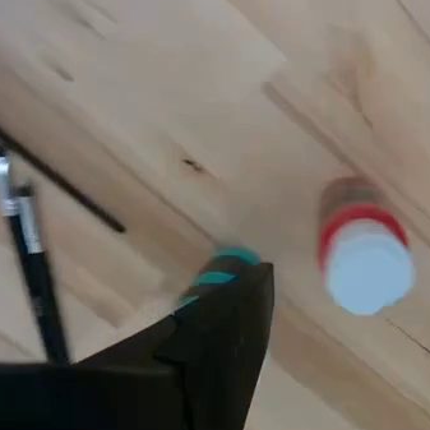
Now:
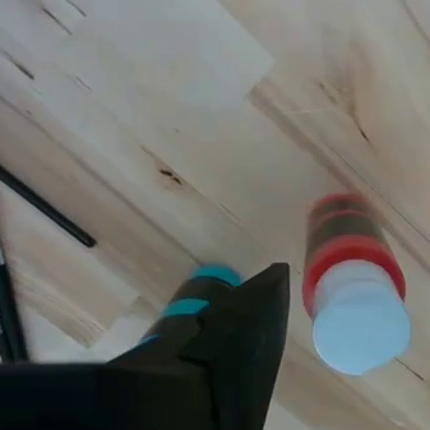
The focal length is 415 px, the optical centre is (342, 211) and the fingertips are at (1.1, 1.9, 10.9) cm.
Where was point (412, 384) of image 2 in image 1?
[419, 357]
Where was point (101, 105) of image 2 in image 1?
[130, 103]
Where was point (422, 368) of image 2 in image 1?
[428, 339]
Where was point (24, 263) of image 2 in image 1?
[60, 249]
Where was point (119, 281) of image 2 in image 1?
[146, 264]
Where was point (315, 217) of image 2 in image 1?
[325, 198]
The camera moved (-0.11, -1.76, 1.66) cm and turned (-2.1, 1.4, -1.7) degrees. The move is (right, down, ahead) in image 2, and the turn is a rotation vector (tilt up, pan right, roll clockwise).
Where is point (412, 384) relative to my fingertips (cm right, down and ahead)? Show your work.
Same point in image 1: (419, 357)
Lens distortion: small
Without the rotation = (419, 357) rotated by (2.1, -1.4, 1.7) degrees = (404, 342)
Shift in y = 342 - 384 = -42 px
Pixels from centre = 342 - 211 = 131 px
Depth = (focal length · move down - pixels from centre · move ahead) / shift = (415 · (-1.76) - 131 · 1.66) / (-42) = (-730.4 - 217.46) / (-42) = -947.86 / (-42) = 22.6 cm
Right of the camera = (x - centre x) · depth / focal length = (412 - 342) · 22.6 / 415 = 3.8 cm
Down from the camera = (y - centre y) · depth / focal length = (384 - 211) · 22.6 / 415 = 9.4 cm
From the fingertips = (right, down, depth) - fingertips = (3.8, 9.4, 22.6) - (1.1, 1.9, 10.9) = (2.7, 7.5, 11.7) cm
Would the fingertips close on that exact spot? no
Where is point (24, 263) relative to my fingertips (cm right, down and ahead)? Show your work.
Same point in image 1: (60, 249)
Lens distortion: small
Without the rotation = (60, 249) rotated by (2.1, -1.4, 1.7) degrees = (45, 226)
Shift in y = 226 - 263 = -37 px
Pixels from centre = 226 - 211 = 15 px
Depth = (focal length · move down - pixels from centre · move ahead) / shift = (415 · (-1.76) - 15 · 1.66) / (-37) = (-730.4 - 24.9) / (-37) = -755.3 / (-37) = 20.4 cm
Right of the camera ≈ -15.8 cm
Down from the camera ≈ 2.6 cm
From the fingertips = (right, down, depth) - fingertips = (-15.8, 2.6, 20.4) - (1.1, 1.9, 10.9) = (-16.9, 0.7, 9.5) cm
Would the fingertips close on that exact spot? no
